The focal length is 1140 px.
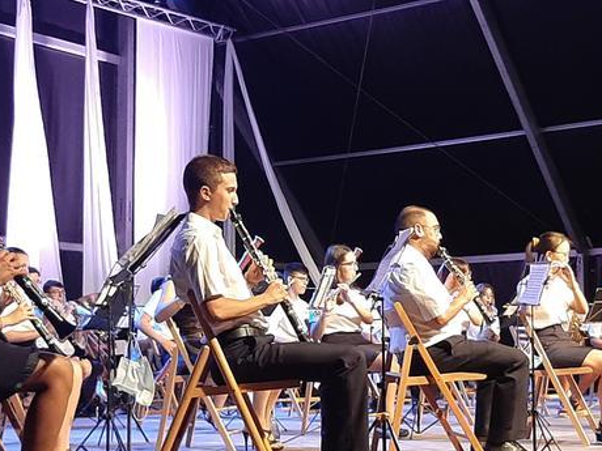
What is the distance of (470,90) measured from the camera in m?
13.9

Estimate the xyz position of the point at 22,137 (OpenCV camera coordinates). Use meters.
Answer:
(-2.95, -0.92, 12.37)

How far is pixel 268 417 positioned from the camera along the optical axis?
7547 mm

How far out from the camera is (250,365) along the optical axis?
4488mm

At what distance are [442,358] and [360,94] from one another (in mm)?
9387

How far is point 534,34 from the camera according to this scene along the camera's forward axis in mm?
13089

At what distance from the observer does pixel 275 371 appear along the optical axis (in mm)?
4435

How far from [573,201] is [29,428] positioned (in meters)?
11.9

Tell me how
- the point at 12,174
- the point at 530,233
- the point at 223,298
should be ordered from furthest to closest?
the point at 530,233, the point at 12,174, the point at 223,298

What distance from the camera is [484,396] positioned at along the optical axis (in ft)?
18.5

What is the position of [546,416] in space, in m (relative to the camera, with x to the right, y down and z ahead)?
(2.14, 1.67, 9.81)

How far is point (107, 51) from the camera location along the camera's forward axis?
14.9 metres

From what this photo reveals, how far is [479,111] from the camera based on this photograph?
45.8 feet

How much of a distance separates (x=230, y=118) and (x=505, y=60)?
12.1ft

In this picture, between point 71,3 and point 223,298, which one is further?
point 71,3

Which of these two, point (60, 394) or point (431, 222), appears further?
point (431, 222)

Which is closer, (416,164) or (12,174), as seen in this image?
(12,174)

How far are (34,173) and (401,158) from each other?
488 cm

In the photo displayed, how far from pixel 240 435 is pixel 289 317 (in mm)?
3713

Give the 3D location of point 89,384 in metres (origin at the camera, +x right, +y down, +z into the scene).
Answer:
(-1.87, 1.42, 10.17)

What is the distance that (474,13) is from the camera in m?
13.0

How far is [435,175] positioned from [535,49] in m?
2.35

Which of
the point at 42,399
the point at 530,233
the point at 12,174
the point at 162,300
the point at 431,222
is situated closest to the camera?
the point at 42,399
